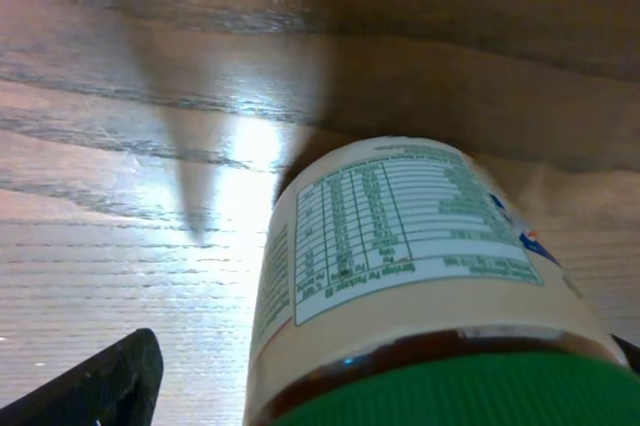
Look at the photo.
Compared with the green ribbed lid, the printed label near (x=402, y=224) sits to the left in the photo.
The way the green ribbed lid must go, vertically in the frame, to land at the printed label is up.
the green ribbed lid is the destination; in depth from the camera, the printed label goes closer
